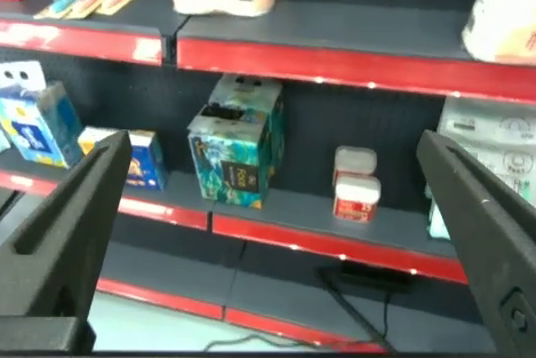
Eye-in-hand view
the teal box at column 34, row 112_width = 153 millimetres.
sensor-to-teal box at column 34, row 112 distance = 761 millimetres.
